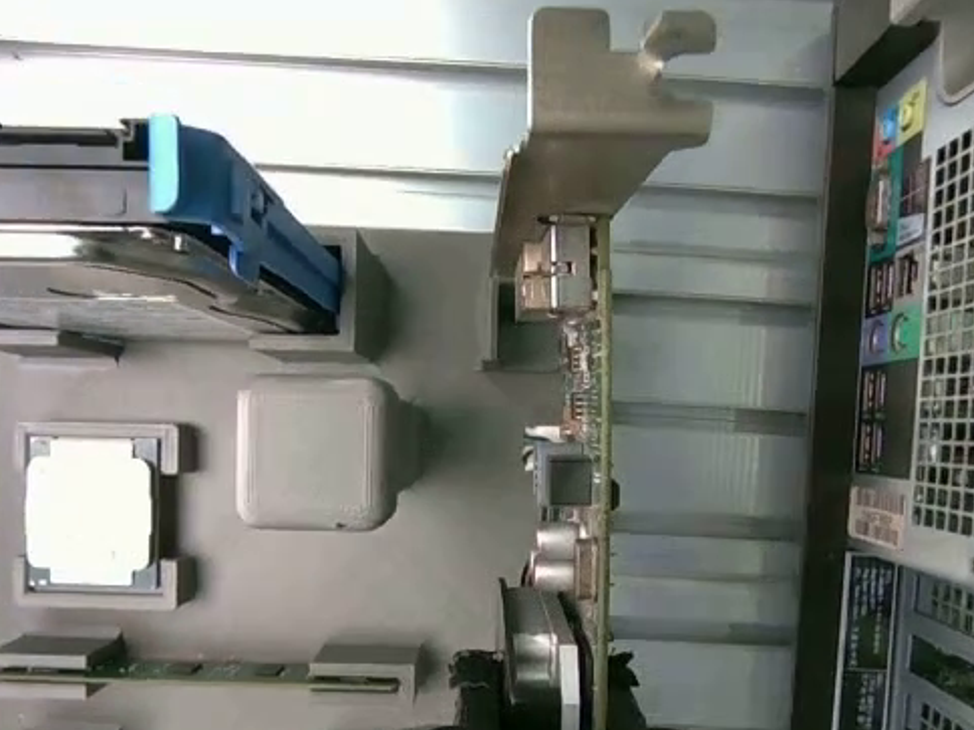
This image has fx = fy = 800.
| camera range to the grey parts holder seen at (95,477) | 0.269 meters. |
| gripper opening for the grey parts holder seen at (95,477) | 0.047 meters. |
